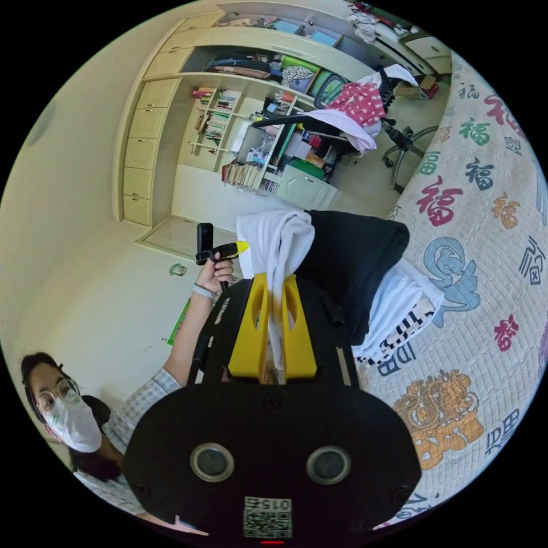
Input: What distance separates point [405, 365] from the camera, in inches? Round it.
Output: The depth is 9 inches.
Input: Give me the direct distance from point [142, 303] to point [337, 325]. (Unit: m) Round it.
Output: I'd say 1.47 metres.
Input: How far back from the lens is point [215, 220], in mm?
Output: The depth is 2284 millimetres.
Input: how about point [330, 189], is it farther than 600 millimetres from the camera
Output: Yes
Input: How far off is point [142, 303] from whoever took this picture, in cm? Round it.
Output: Close to 104 centimetres.
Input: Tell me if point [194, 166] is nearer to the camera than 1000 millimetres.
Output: No
